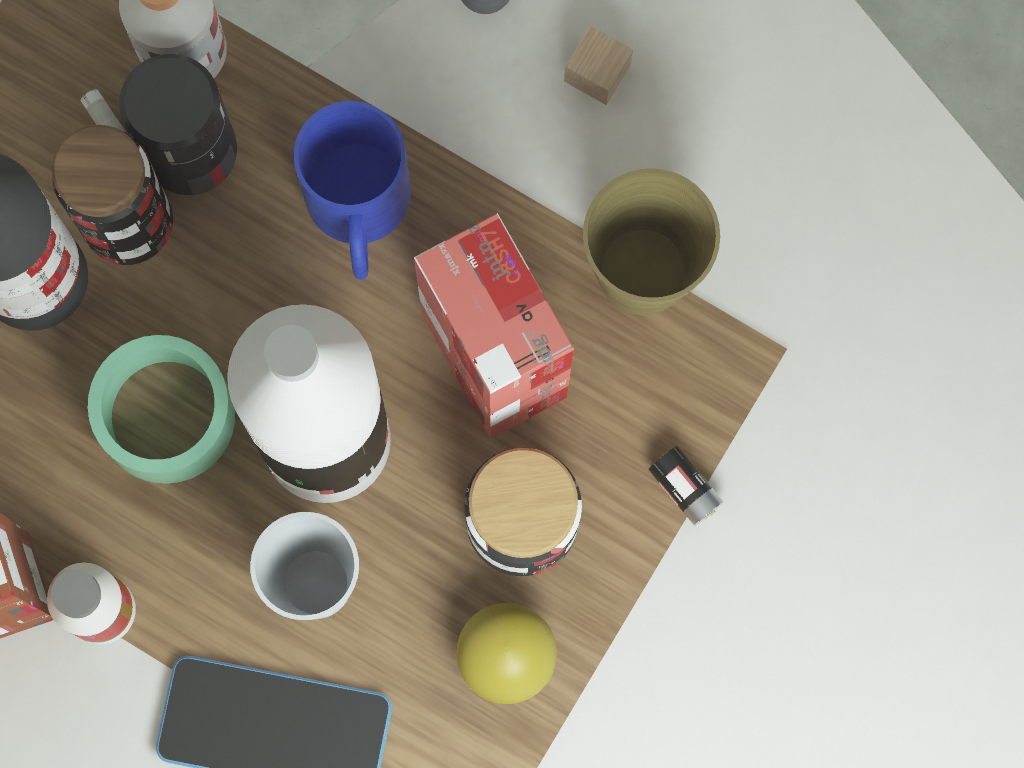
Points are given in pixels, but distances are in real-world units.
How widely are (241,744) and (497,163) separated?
1.441ft

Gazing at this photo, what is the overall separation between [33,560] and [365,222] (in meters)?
0.318

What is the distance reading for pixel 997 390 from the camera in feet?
5.828

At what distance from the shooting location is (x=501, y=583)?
1748mm

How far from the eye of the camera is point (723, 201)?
5.906ft

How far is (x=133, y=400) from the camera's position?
5.808ft

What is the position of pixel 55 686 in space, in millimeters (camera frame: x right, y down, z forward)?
(-308, 204, 1736)

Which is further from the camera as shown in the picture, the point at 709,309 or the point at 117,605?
the point at 709,309

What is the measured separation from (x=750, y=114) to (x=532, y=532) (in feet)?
1.183

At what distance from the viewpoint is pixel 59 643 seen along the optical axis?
174.1cm

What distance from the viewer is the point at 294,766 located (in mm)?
1717

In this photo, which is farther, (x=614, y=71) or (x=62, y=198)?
(x=614, y=71)

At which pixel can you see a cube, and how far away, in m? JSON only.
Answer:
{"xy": [598, 65], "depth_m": 1.782}

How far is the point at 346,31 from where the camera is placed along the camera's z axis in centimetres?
267.1

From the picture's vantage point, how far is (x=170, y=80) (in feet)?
5.530

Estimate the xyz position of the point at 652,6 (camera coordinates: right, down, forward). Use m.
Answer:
(0.100, -0.268, 1.826)

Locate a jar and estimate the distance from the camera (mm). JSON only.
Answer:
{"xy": [112, 194], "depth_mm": 1648}

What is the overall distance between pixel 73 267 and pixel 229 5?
3.279 ft
